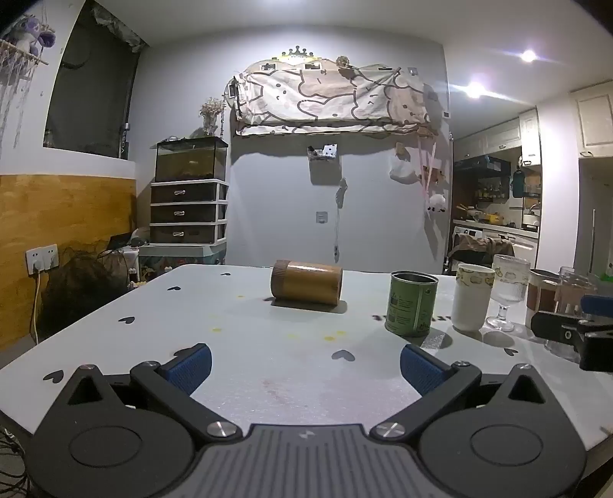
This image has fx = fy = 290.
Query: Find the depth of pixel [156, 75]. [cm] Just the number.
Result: 114.3
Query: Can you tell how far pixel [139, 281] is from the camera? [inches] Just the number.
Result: 42.7
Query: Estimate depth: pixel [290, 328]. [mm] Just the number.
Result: 410
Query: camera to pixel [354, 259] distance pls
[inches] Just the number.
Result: 54.3
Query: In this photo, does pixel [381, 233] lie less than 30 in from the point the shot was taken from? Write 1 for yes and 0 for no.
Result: 0
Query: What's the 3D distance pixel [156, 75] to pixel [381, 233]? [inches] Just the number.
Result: 60.5
